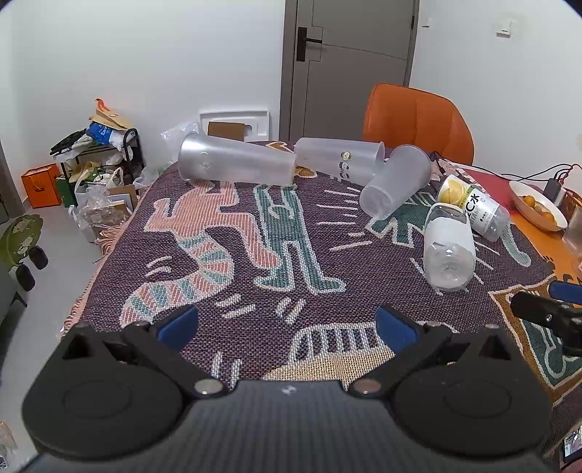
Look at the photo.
For this image, determine the depth of the surface at x=173, y=115.
A. 0.36 m B. 0.94 m C. 0.58 m D. 1.50 m
-> D
Which is closer to the camera if you compare the surface at x=320, y=30 and the surface at x=131, y=172?
A. the surface at x=131, y=172 B. the surface at x=320, y=30
-> B
Which sits further from the lens, the surface at x=98, y=146 or the surface at x=495, y=180?
A. the surface at x=98, y=146 B. the surface at x=495, y=180
-> A
